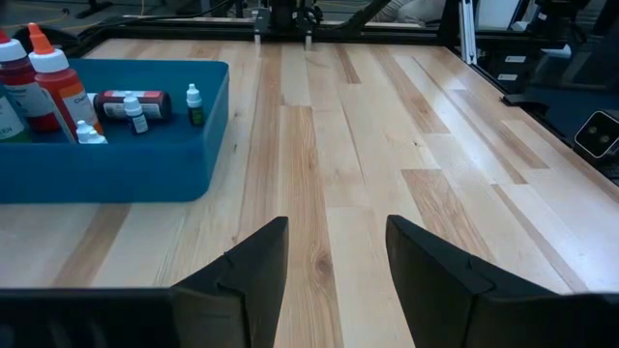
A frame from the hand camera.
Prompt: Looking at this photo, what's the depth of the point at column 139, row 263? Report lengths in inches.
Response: 9.3 inches

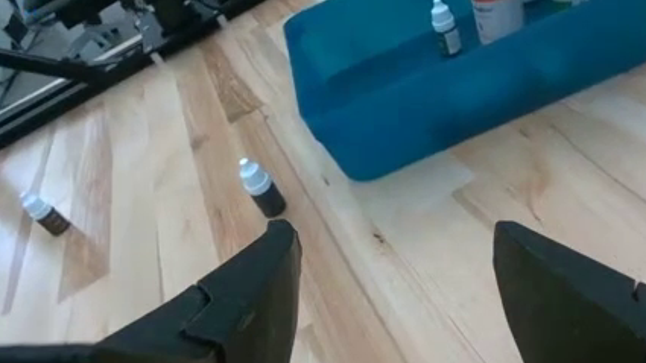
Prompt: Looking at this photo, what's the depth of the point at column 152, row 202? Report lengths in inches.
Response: 17.7 inches

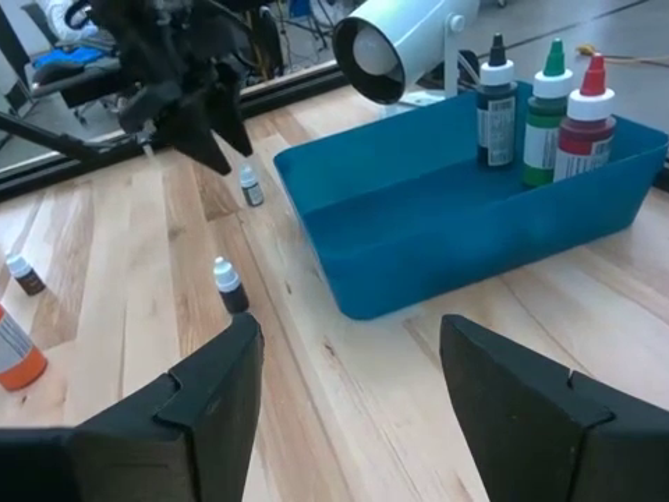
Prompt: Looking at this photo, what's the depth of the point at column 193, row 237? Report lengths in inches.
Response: 18.3 inches

